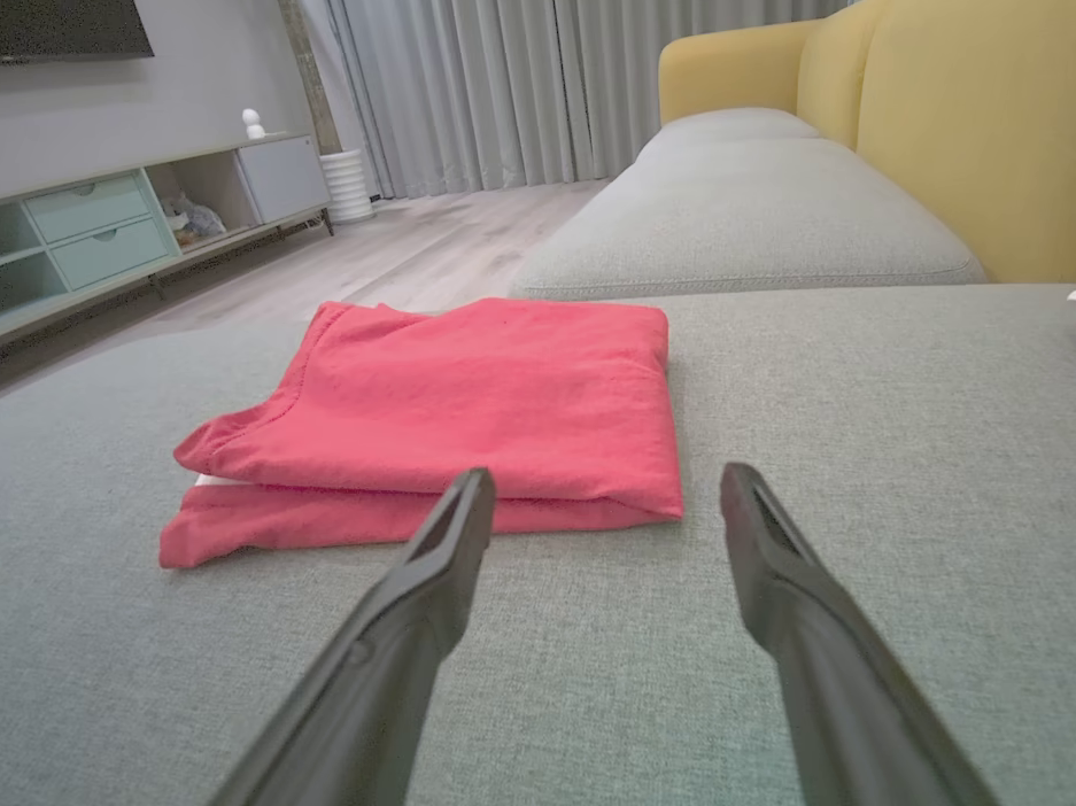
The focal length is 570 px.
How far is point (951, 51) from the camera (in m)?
0.797
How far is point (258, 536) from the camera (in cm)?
22.7
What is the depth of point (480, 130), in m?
3.598
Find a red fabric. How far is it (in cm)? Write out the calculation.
Position in the image: (513, 388)
Endpoints: (183, 442), (669, 398)
Size in the image = sqrt((669 - 183)^2 + (442 - 398)^2) = 488 px
Physical size: about 20.9 cm
Depth = focal length * physical size / size in the image = 570 * 20.9 / 488 = 24.4 cm
